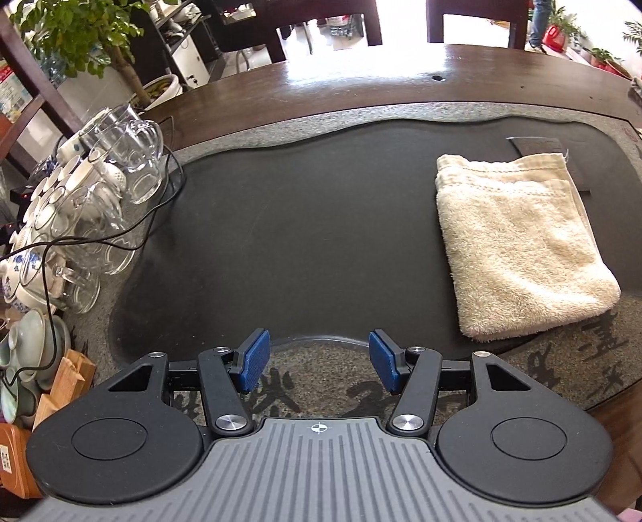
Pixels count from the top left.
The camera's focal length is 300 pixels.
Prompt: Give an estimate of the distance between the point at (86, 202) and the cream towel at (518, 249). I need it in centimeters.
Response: 47.9

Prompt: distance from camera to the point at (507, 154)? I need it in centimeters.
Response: 30.0

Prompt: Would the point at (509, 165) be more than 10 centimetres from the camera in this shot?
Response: Yes

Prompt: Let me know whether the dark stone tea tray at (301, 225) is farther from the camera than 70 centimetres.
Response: No

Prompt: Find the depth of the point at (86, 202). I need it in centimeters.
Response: 28.8

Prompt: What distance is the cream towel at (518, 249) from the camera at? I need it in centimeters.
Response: 22.5

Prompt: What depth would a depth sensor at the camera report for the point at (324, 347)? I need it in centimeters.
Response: 23.9

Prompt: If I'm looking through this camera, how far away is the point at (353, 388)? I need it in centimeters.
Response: 21.9

